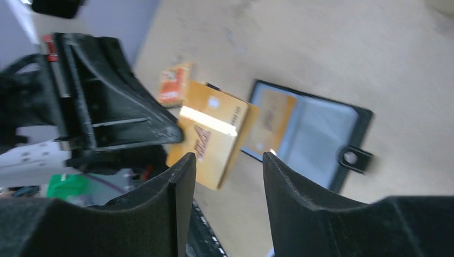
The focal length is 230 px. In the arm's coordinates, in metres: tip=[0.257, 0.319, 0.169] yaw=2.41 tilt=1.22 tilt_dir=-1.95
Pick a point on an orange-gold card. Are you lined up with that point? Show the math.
Orange-gold card: pixel (276, 103)
Going straight down, the gripper lands at: (321, 163)
Offset right in the image ≈ -0.052 m
Offset up in the image ≈ 0.079 m
Image right, in the arm's axes = (cos(yaw), sin(yaw)) = (cos(2.41), sin(2.41)) = (-0.744, 0.668)
Image up, in the arm's axes = (-sin(yaw), cos(yaw)) = (-0.668, -0.744)
Move = offset right · image right + offset up · image up = -0.052 · (-0.744, 0.668) + 0.079 · (-0.668, -0.744) = (-0.014, -0.094) m
Goal = tip + move = (0.257, 0.319) + (-0.014, -0.094) = (0.243, 0.225) m
Length of the move = √((-0.014)² + (-0.094)²) = 0.095 m
Lined up (within 0.02 m)? 0.095 ≥ 0.02, so no
